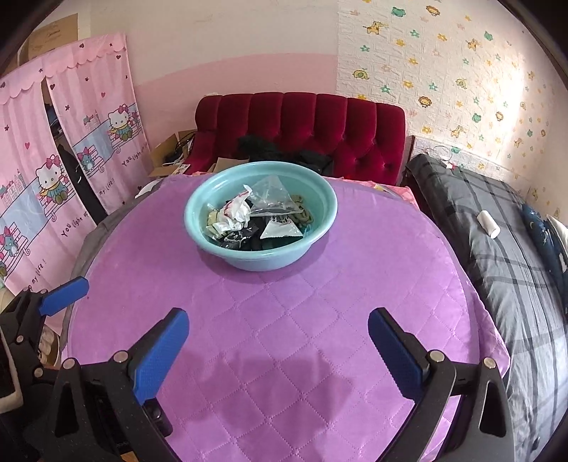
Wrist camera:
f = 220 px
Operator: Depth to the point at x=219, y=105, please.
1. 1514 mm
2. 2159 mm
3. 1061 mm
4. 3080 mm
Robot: 3
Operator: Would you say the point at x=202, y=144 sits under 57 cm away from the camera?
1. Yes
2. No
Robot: 2
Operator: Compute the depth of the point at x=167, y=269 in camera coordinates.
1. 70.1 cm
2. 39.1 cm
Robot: 2
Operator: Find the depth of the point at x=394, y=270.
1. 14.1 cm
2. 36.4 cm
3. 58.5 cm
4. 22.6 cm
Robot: 2
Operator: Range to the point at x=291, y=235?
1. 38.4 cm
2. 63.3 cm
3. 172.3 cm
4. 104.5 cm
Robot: 1
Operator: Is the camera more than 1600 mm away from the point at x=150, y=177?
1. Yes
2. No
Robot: 2
